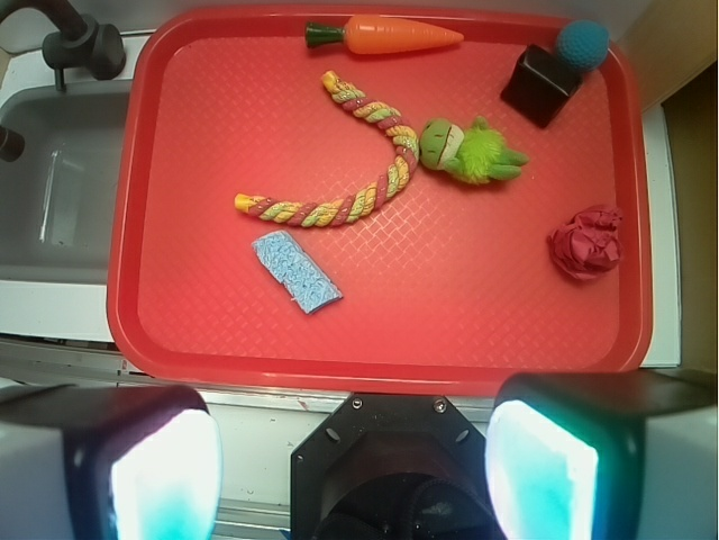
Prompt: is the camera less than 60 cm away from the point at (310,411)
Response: Yes

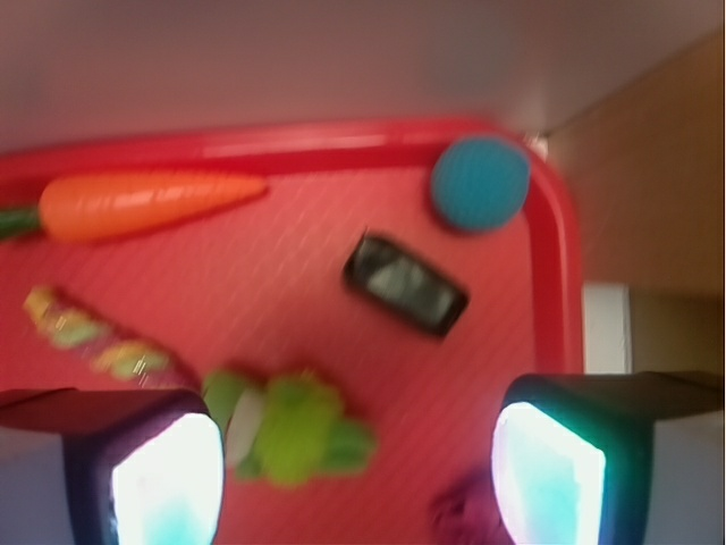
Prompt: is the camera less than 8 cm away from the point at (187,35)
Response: No

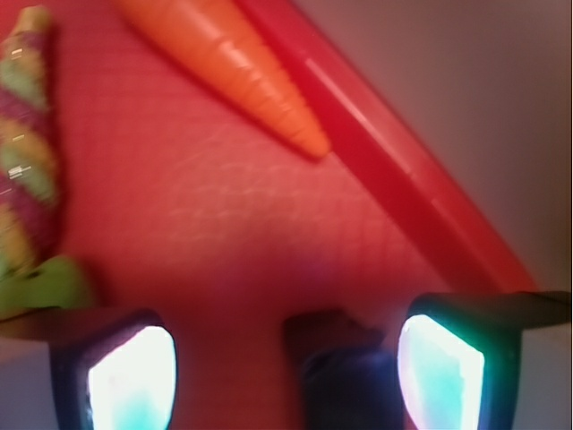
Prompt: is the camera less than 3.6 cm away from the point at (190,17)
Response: No

